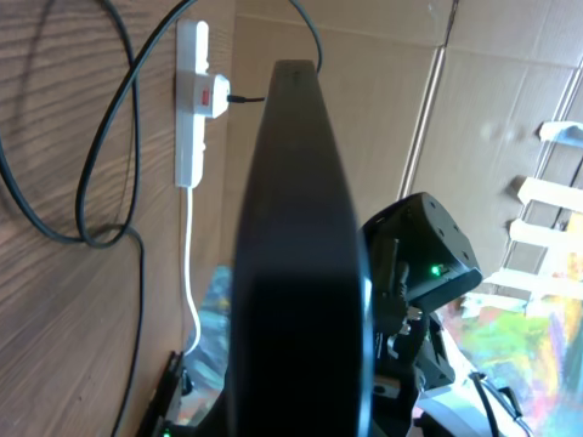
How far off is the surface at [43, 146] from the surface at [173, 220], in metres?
Looks like 0.308 metres.
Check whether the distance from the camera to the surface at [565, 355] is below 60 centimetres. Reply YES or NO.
NO
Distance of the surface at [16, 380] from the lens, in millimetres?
I'd estimate 240 millimetres.
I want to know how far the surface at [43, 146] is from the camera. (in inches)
I'd say 9.3 inches.
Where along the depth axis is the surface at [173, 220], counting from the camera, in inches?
21.3 inches, roughly.
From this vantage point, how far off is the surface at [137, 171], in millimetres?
The camera is 370 millimetres from the surface at [137, 171].
